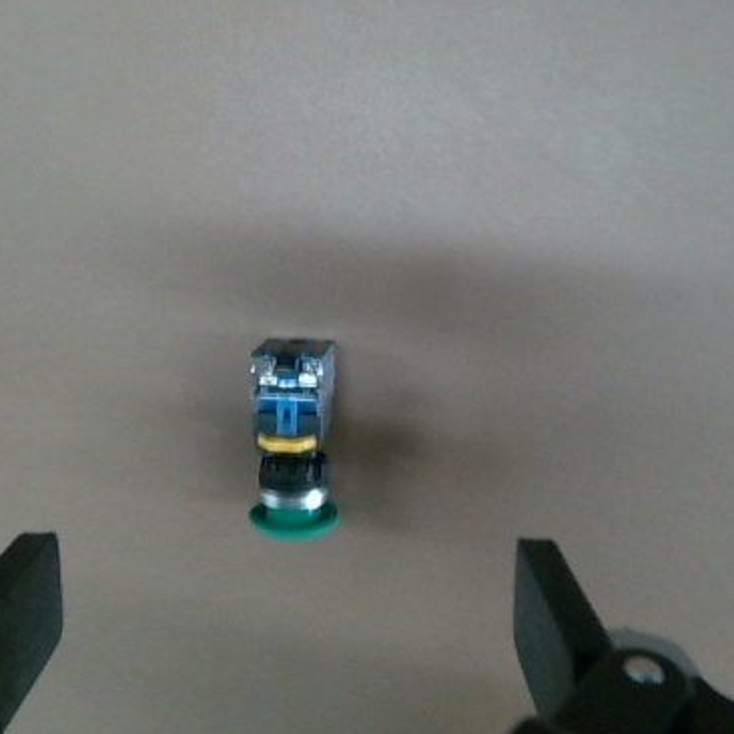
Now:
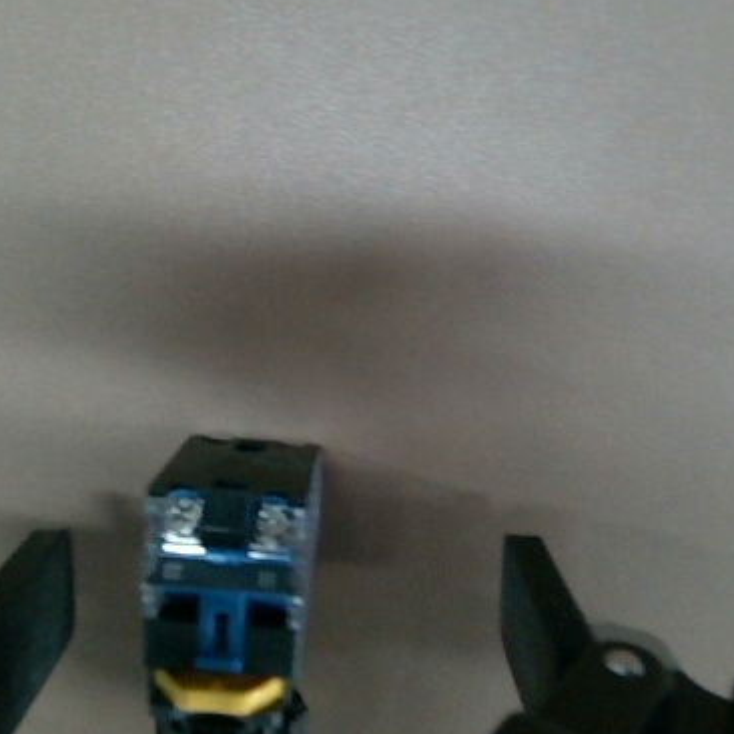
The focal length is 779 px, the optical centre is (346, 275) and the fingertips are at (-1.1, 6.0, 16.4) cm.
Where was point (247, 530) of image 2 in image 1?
[297, 372]
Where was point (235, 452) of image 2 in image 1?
[290, 343]
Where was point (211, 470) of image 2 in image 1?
[278, 349]
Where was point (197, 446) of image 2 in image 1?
[271, 342]
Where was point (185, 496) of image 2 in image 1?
[267, 358]
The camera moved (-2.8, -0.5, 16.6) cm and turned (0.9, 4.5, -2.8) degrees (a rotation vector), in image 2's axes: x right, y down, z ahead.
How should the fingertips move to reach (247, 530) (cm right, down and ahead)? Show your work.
Same point in image 1: (297, 372)
Lens distortion: small
With the camera's turn undone = (297, 372) rotated by (-0.9, -4.5, 2.8) degrees = (230, 381)
Shift in y = 381 - 530 = -149 px
Pixels from centre = 381 - 275 = 106 px
Depth = (focal length * move down - pixels from centre * move ahead) / shift = (779 * (-0.5) - 106 * 16.6) / (-149) = (-389.5 - 1759.6) / (-149) = -2149.1 / (-149) = 14.4 cm
Right of the camera = (x - centre x) * depth / focal length = (247 - 346) * 14.4 / 779 = -1.8 cm
Down from the camera = (y - centre y) * depth / focal length = (530 - 275) * 14.4 / 779 = 4.7 cm
Offset = (right, down, depth) - fingertips = (-1.8, 4.7, 14.4) - (-1.1, 6.0, 16.4) = (-0.7, -1.3, -2.0) cm
Would closing now pinch that exact spot? maybe
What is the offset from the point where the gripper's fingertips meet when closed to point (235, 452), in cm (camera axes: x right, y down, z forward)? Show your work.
Same point in image 1: (290, 343)
Lens distortion: small
With the camera's turn undone = (290, 343) rotated by (-0.9, -4.5, 2.8) degrees = (224, 352)
Shift in y = 352 - 452 = -100 px
Pixels from centre = 352 - 275 = 77 px
Depth = (focal length * move down - pixels from centre * move ahead) / shift = (779 * (-0.5) - 77 * 16.6) / (-100) = (-389.5 - 1278.2) / (-100) = -1667.7 / (-100) = 16.7 cm
Right of the camera = (x - centre x) * depth / focal length = (235 - 346) * 16.7 / 779 = -2.4 cm
Down from the camera = (y - centre y) * depth / focal length = (452 - 275) * 16.7 / 779 = 3.8 cm
Offset = (right, down, depth) - fingertips = (-2.4, 3.8, 16.7) - (-1.1, 6.0, 16.4) = (-1.3, -2.2, 0.3) cm
Would closing now pinch that exact spot? no
